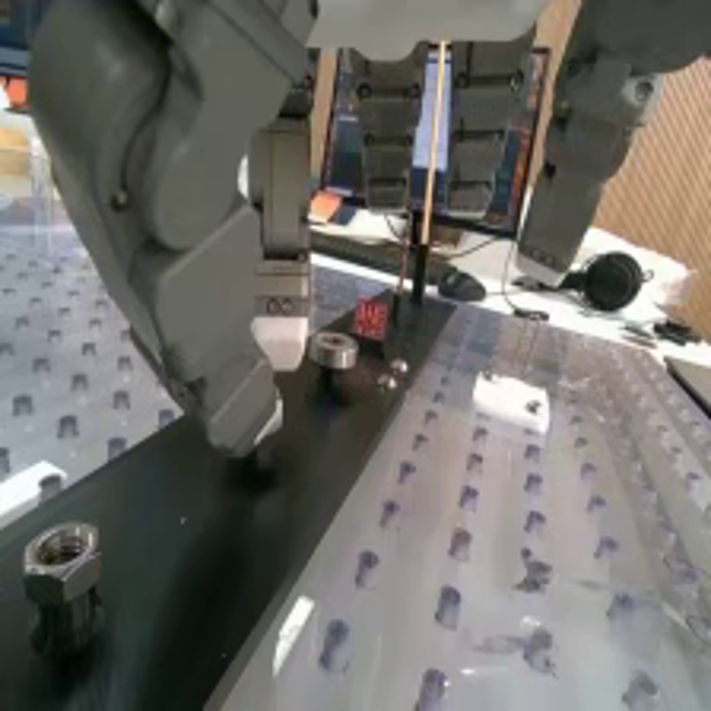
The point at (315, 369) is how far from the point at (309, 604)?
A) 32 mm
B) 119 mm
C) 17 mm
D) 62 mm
B)

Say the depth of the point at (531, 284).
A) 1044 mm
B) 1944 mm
A)

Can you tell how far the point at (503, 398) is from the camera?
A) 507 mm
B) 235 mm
B)

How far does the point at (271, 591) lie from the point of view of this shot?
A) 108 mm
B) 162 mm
A)

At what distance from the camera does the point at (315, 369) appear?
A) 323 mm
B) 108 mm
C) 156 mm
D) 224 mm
D)

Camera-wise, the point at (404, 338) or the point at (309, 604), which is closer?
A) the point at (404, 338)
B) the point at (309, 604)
B)

